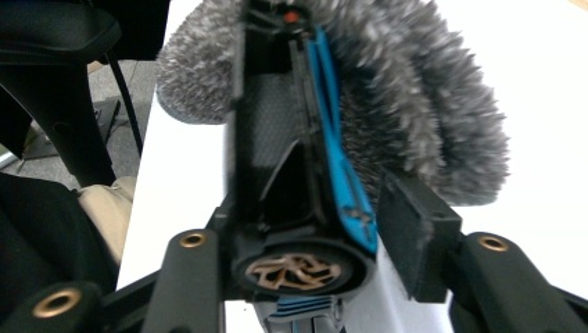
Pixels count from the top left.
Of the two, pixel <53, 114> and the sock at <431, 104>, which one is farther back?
pixel <53, 114>
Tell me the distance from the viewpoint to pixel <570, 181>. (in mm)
roughly 210 millimetres
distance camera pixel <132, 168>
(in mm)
roughly 1095 millimetres
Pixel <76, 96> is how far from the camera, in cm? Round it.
roughly 39 centimetres
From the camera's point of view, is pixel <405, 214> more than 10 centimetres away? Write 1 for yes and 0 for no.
0
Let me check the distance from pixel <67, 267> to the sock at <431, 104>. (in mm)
roughly 311 millimetres
